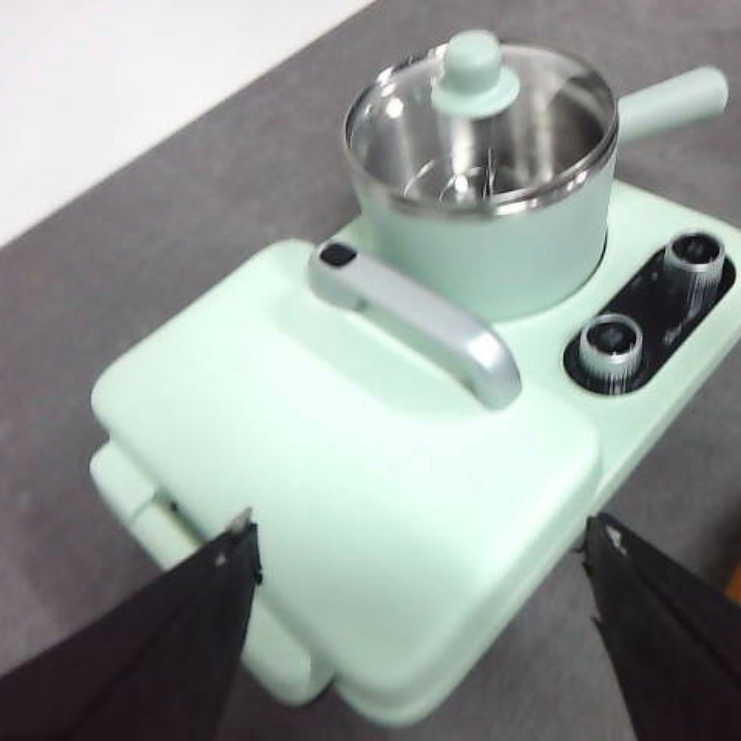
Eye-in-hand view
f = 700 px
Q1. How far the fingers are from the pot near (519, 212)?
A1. Estimated at 26.0cm.

